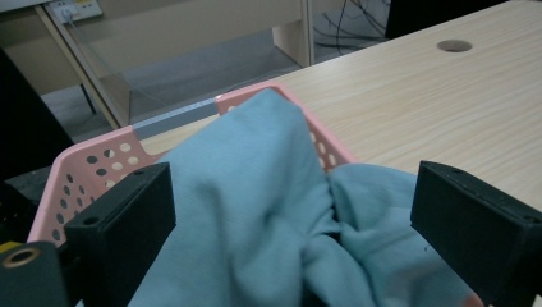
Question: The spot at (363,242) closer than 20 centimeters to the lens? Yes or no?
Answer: yes

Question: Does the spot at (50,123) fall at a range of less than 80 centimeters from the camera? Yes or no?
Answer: no

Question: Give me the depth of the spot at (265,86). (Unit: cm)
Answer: 27.1 centimeters

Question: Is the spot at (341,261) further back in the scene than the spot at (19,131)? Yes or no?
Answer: no

